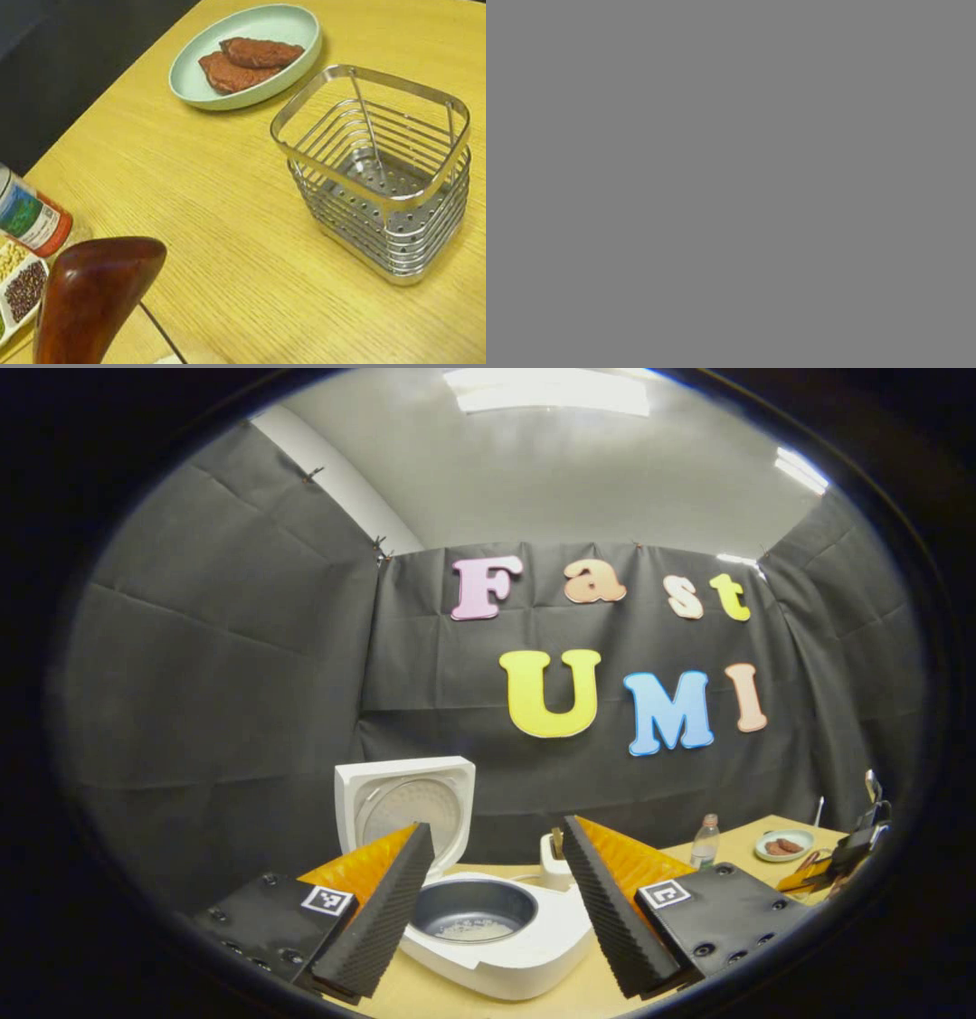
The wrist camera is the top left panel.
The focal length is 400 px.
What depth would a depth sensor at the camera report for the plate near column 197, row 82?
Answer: 504 mm
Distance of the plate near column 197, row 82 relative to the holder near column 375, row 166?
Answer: 293 mm
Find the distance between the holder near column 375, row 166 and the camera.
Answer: 299 mm
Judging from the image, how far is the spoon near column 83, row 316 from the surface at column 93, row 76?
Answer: 745 mm
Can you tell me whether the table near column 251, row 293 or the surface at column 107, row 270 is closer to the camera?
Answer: the surface at column 107, row 270
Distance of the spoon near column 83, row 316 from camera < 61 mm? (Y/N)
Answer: N
